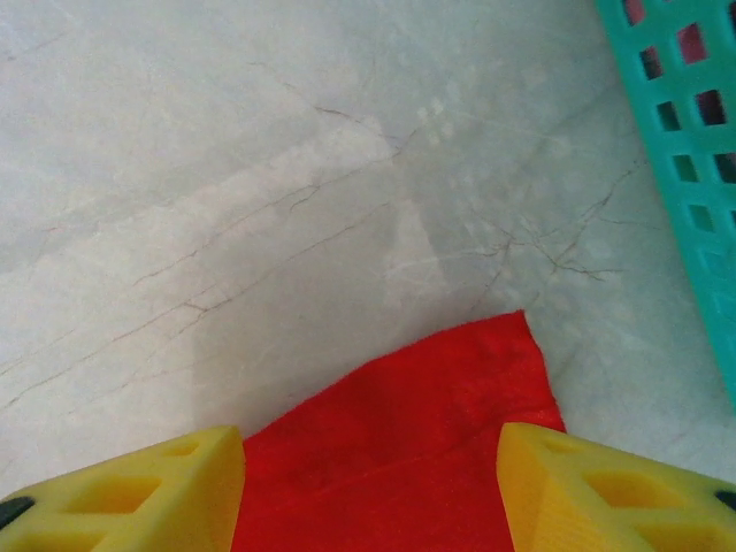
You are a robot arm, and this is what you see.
Q1. How far do I need to slide sideways to line up with the teal basket @ 675,48 (mm)? Positive means right.
A1. 56

Q2. up or down in the picture so the gripper points at the teal basket @ 675,48
A2. up

Q3. Project the fingertip-to-teal basket @ 675,48 vector onto the approach axis: how long is it (mm)?
A3. 24

